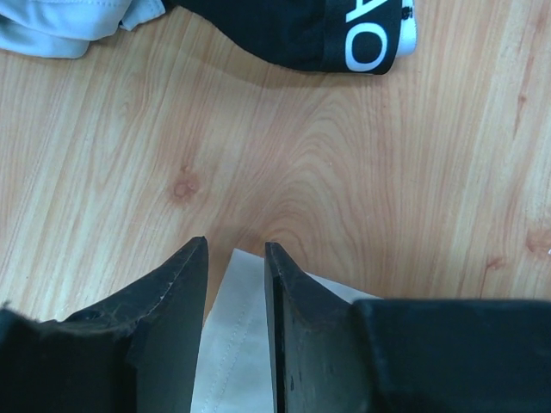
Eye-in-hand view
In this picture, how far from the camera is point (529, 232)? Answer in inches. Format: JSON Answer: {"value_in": 6.8}
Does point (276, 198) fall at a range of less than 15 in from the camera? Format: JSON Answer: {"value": true}
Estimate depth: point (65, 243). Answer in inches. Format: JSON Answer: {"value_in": 5.9}
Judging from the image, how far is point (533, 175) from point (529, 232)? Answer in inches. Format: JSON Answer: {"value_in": 1.0}
